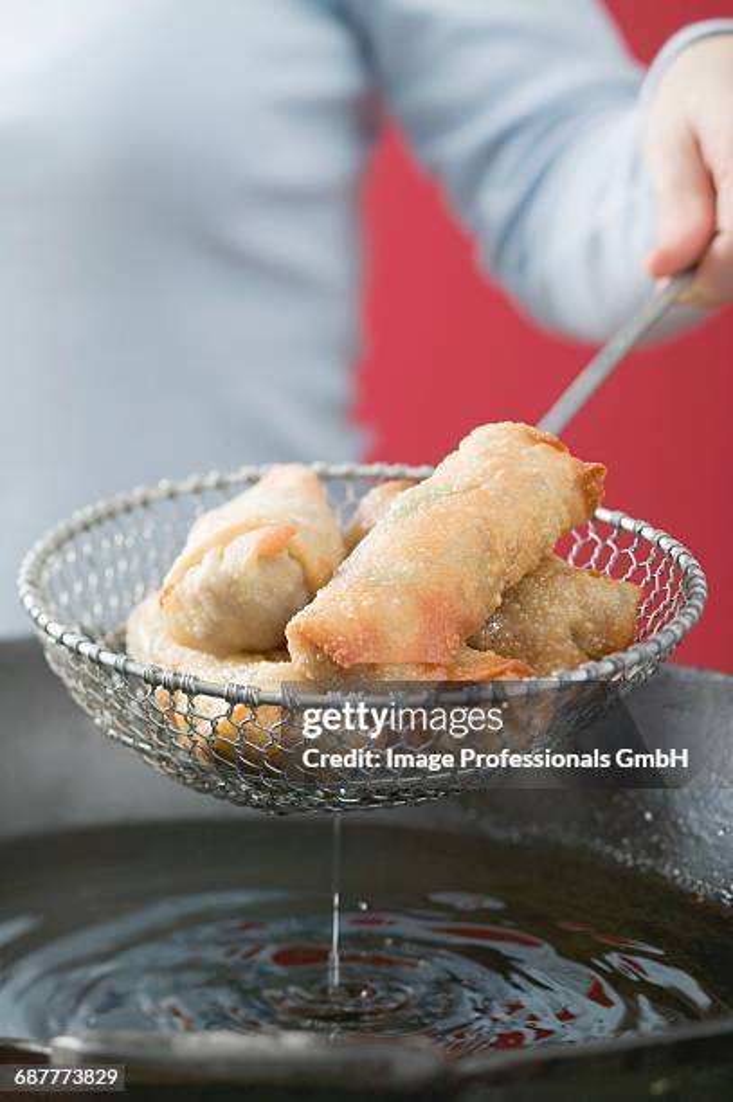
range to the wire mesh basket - 67.0 cm
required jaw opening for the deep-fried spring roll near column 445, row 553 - 4.0 cm
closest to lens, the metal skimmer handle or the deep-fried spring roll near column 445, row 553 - the deep-fried spring roll
